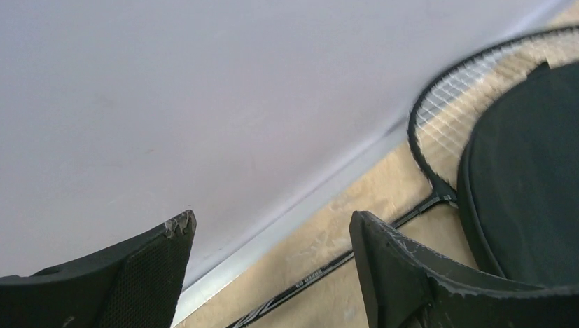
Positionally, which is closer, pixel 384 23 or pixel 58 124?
pixel 58 124

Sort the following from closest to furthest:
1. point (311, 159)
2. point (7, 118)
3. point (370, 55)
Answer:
point (7, 118), point (370, 55), point (311, 159)

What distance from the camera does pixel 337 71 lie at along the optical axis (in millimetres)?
186

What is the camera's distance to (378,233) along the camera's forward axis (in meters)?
0.122

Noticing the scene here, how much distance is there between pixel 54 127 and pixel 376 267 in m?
0.135

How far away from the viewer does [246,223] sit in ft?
0.750

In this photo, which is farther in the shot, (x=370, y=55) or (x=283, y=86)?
(x=370, y=55)

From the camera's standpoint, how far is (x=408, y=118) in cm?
26.2

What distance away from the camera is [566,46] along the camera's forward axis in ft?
0.902

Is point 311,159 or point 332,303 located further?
point 311,159

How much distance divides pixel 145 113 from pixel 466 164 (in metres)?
0.197

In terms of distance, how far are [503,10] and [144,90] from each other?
12.30 inches

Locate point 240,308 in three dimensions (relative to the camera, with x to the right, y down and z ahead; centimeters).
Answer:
(-3.5, 10.2, 21.2)

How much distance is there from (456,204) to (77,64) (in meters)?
0.226

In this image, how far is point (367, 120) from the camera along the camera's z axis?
24.4 centimetres

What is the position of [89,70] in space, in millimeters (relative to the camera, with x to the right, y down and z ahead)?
(-72, -34, 109)

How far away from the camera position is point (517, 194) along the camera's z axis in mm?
179

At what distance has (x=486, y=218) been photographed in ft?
0.589

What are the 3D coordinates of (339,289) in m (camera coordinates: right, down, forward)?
(0.035, 0.086, 0.204)

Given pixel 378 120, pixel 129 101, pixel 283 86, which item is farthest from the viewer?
pixel 378 120

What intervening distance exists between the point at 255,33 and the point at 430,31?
0.151 m

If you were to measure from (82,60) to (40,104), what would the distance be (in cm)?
2.1

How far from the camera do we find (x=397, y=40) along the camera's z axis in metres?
0.203
